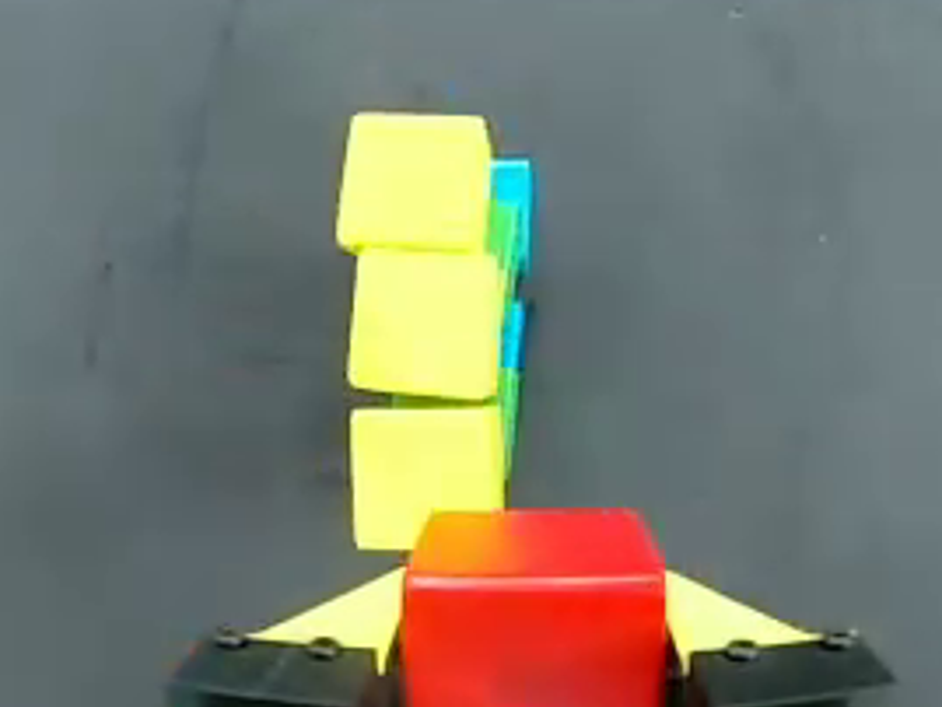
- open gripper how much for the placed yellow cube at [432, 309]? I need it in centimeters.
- 3.1 cm
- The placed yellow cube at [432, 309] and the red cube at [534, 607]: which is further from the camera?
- the placed yellow cube
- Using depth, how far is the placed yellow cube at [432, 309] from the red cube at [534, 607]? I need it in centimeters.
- 8.6 cm
